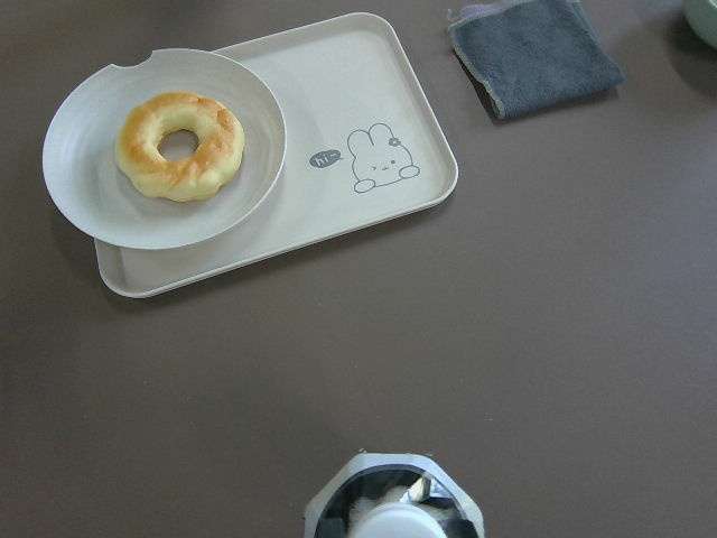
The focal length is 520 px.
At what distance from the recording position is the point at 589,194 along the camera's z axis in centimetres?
44.4

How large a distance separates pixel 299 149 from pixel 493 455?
0.976 feet

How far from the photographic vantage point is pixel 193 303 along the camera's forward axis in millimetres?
417

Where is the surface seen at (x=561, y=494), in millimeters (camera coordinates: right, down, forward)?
(141, 155, 362)

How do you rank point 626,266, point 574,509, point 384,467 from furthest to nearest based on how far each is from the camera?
point 626,266 → point 574,509 → point 384,467

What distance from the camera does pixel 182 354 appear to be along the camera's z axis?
40.2cm

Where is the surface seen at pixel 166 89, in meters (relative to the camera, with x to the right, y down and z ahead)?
(-0.177, -0.168, 0.479)

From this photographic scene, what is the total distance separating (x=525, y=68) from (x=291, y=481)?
1.340ft

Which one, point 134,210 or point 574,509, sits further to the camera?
point 134,210

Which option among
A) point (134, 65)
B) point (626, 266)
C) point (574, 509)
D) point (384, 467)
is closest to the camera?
point (384, 467)

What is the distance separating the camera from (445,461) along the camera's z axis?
14.60 inches

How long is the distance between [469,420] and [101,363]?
28.3cm

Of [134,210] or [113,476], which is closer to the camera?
[113,476]

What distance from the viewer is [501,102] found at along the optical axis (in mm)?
466

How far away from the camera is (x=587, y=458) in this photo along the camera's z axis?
1.212 ft

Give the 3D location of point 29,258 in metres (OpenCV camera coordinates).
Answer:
(-0.275, -0.011, 0.433)

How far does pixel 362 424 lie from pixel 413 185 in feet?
0.67

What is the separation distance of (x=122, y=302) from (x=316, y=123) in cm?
22.6

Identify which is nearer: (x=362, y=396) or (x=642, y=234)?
(x=362, y=396)

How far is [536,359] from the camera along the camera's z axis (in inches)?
15.57

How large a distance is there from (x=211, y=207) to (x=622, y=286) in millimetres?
341

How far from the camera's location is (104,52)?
20.08 inches

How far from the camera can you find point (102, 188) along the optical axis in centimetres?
44.2
